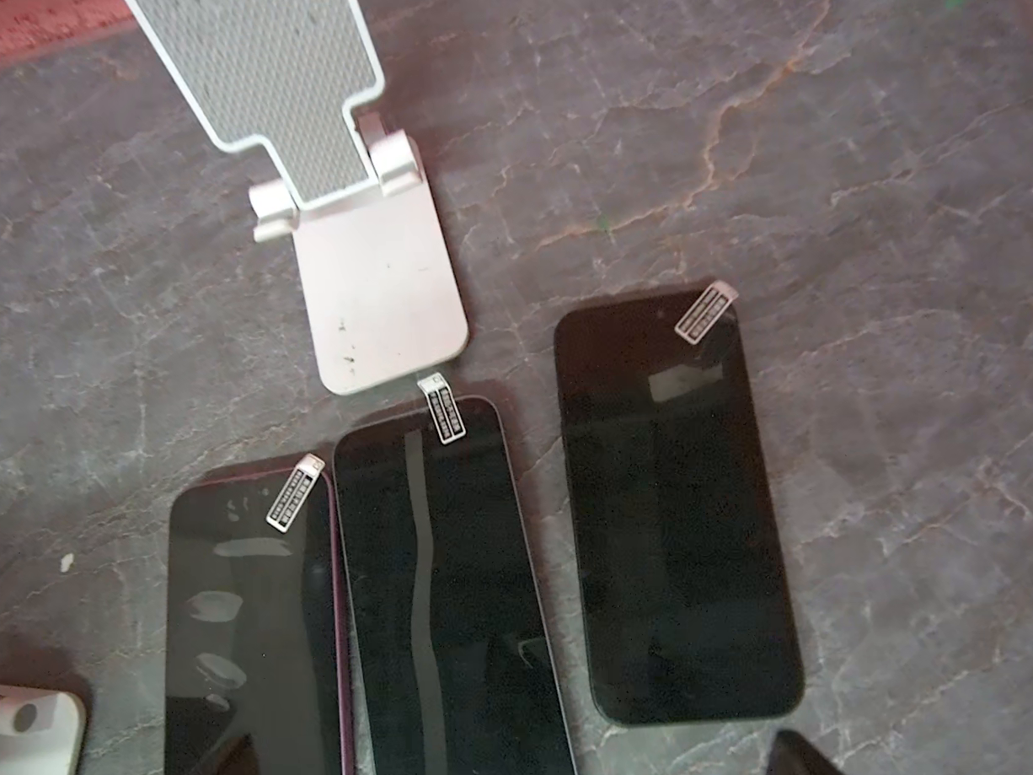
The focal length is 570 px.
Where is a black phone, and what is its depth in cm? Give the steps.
Location: (676, 516)
Edge pixels: (573, 531), (770, 496)
Size in the image = sqrt((770 - 573)^2 + (531 - 496)^2) = 200 px
Actual size: about 7.2 cm
Distance from the camera = focal length * actual size / size in the image = 570 * 7.2 / 200 = 20.5 cm
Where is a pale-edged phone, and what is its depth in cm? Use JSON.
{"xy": [457, 628], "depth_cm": 20.9}
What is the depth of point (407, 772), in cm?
20.1
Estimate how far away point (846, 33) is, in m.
0.256
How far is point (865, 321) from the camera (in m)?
0.223
